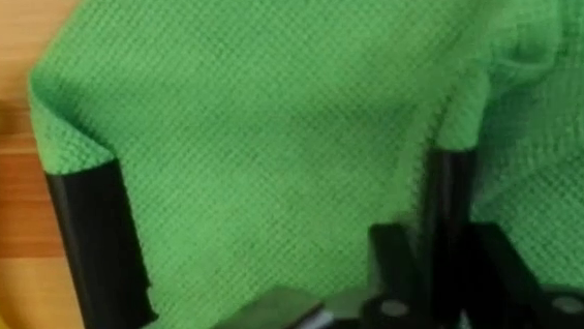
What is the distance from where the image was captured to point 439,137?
0.169 meters

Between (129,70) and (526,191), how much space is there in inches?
4.17

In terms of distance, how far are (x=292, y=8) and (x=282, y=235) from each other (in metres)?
0.059

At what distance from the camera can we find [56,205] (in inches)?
8.18

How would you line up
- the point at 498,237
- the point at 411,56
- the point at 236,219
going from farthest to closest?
the point at 236,219 → the point at 411,56 → the point at 498,237

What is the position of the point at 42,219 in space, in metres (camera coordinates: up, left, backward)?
(-0.016, 0.071, -0.219)

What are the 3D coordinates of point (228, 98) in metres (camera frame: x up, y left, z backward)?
(0.017, 0.016, -0.199)

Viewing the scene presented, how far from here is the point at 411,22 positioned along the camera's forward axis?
0.183m

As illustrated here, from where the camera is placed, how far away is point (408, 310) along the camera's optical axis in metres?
0.126

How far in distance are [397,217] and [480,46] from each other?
0.046 m

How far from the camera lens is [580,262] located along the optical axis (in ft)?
0.584

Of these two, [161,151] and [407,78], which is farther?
[161,151]

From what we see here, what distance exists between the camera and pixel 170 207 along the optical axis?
211 mm

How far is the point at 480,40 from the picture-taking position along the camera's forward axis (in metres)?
0.166

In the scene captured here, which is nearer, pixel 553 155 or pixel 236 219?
pixel 553 155

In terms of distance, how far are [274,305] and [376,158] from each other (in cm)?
7.5

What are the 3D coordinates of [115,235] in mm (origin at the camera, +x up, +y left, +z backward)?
(-20, 49, -210)

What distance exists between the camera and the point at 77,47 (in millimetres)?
204

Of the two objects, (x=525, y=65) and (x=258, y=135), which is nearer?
(x=525, y=65)

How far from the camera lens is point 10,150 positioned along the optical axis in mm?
215

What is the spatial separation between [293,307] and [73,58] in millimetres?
112

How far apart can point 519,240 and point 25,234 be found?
138mm

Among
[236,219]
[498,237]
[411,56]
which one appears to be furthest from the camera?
[236,219]
